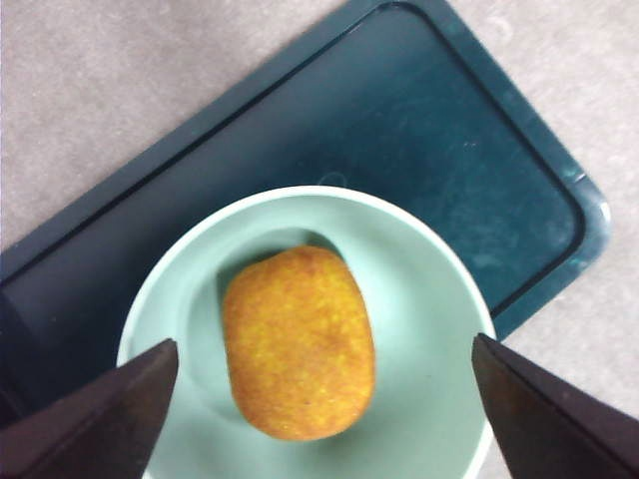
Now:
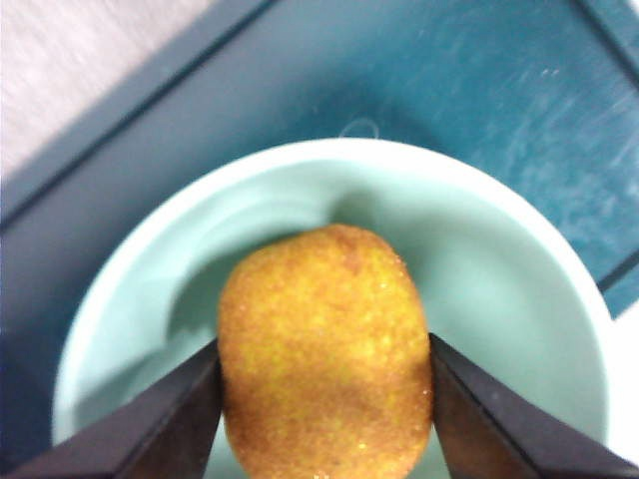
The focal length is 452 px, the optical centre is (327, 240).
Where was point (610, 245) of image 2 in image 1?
[515, 270]
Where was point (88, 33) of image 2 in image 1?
[136, 103]
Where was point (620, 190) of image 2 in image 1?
[522, 230]
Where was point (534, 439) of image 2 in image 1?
on the gripper
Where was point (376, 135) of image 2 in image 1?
[345, 183]
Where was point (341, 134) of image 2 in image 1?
[319, 182]
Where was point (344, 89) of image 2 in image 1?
[322, 150]
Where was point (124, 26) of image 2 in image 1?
[163, 99]
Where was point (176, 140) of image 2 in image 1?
[196, 181]
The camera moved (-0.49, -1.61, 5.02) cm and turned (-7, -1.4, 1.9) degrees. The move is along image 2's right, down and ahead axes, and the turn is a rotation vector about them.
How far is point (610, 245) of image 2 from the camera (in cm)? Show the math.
In image 1: (515, 270)
Lens distortion: small
Without the rotation = (515, 270) rotated by (7, 1.4, -1.9) degrees = (528, 208)
Shift in x = 528 − 610 = -82 px
Pixels from centre = 528 − 327 = 201 px
Depth = (focal length × move right − pixels from centre × move ahead) / shift = (452 × (-0.49) − 201 × 5.02) / (-82) = (-221.48 − 1009.02) / (-82) = -1230.5 / (-82) = 15.0 cm
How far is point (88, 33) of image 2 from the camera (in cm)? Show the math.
In image 1: (136, 103)
Lens distortion: small
Without the rotation = (136, 103) rotated by (7, 1.4, -1.9) degrees = (135, 48)
Shift in x = 135 − 88 = 47 px
Pixels from centre = 135 − 327 = -192 px
Depth = (focal length × move right − pixels from centre × move ahead) / shift = (452 × (-0.49) − (-192) × 5.02) / 47 = (-221.48 − (-963.84)) / 47 = 742.36 / 47 = 15.8 cm
